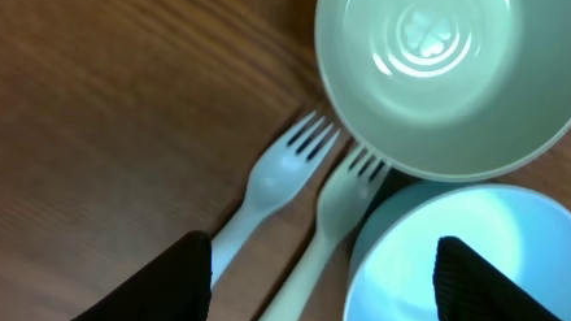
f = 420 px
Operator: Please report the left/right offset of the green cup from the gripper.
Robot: right by 2.7 inches
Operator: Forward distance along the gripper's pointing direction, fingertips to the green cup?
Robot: about 5.3 inches
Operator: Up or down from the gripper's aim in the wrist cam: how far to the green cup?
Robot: up by 0.9 inches
